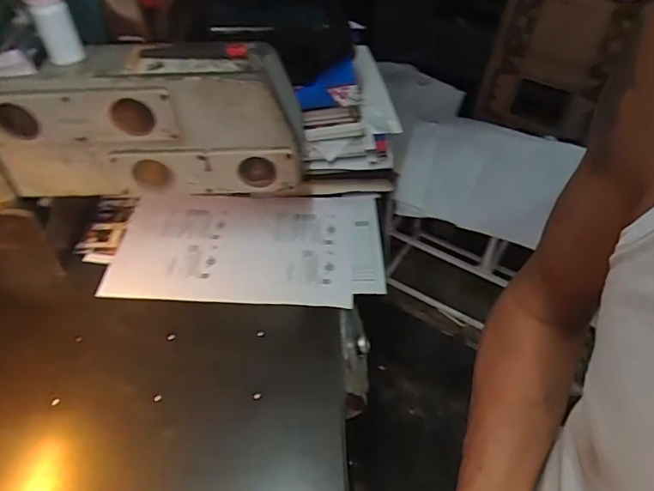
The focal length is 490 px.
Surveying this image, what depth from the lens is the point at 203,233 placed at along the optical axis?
76.3 cm

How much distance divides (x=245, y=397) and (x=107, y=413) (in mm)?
162

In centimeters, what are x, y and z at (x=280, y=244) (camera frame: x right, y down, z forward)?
(-7.2, -0.2, 74.8)

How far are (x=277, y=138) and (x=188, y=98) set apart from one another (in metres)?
0.12

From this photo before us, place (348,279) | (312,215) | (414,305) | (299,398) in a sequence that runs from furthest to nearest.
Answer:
1. (414,305)
2. (312,215)
3. (348,279)
4. (299,398)

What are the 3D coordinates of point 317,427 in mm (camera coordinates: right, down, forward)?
(-11, 211, 562)

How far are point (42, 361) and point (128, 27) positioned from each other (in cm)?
43.6

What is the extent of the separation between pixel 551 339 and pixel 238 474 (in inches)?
13.68

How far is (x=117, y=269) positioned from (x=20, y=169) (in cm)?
18.2

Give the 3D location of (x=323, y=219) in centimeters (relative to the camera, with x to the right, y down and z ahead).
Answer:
(-0.6, -4.2, 77.8)

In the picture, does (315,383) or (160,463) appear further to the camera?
(315,383)

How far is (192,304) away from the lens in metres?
0.67

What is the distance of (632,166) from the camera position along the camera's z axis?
9.37 inches

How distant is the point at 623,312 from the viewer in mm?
226

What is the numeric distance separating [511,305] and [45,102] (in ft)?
1.76

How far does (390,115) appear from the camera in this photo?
846 millimetres

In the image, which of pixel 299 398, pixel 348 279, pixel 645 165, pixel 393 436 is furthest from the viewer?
pixel 393 436

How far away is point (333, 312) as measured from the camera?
2.185 feet

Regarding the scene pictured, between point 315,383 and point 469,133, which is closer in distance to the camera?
point 315,383

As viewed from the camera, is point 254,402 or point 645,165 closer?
point 645,165

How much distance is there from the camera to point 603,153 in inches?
10.57

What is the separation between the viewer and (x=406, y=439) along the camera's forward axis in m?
1.47

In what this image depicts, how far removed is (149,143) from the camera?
0.60 meters
